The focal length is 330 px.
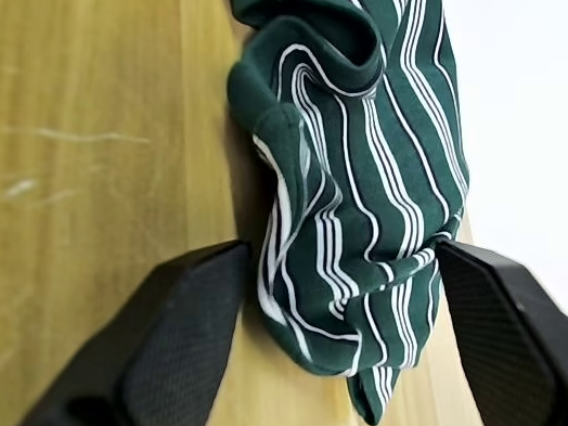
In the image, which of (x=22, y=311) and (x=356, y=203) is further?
(x=356, y=203)

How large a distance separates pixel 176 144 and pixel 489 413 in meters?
0.110

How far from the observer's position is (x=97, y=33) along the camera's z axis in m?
0.098

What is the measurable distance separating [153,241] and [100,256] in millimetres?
13

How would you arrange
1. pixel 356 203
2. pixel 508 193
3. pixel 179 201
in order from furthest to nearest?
pixel 508 193
pixel 356 203
pixel 179 201

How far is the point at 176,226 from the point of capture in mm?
102

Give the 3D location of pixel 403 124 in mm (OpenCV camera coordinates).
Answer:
(68, -51, 184)

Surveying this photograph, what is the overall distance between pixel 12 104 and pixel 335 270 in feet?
0.353

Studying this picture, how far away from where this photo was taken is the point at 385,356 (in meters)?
0.144

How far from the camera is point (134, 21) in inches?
4.23

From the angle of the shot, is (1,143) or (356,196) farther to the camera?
(356,196)

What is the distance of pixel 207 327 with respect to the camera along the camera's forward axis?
74 mm

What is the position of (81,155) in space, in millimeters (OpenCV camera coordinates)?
(-51, -15, 89)

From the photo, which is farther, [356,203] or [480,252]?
[356,203]

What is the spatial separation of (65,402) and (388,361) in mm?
131

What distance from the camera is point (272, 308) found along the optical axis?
11.0 centimetres

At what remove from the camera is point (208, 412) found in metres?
0.077

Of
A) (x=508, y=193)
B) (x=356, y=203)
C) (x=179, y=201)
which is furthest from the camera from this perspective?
(x=508, y=193)

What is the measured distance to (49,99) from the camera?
8.8 cm

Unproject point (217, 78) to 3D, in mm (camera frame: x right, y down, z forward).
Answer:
(-25, -51, 129)

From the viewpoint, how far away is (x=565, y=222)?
52.5cm

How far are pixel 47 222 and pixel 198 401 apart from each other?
55 millimetres

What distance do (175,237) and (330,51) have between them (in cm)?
10.0
